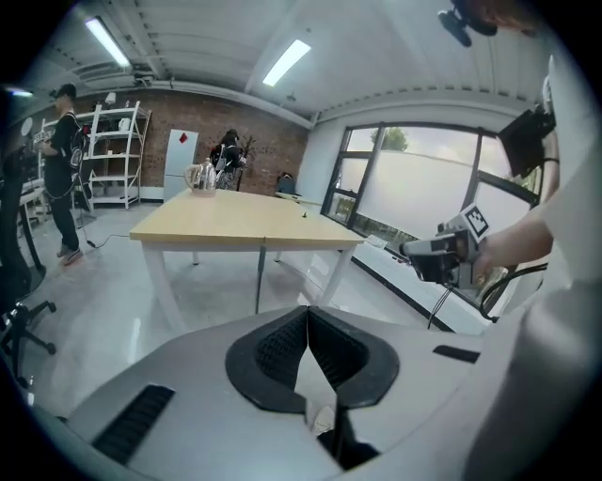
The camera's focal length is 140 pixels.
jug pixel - (199, 176)
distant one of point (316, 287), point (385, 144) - Point (385, 144)
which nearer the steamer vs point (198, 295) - No steamer in this image
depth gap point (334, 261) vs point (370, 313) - 0.9 m
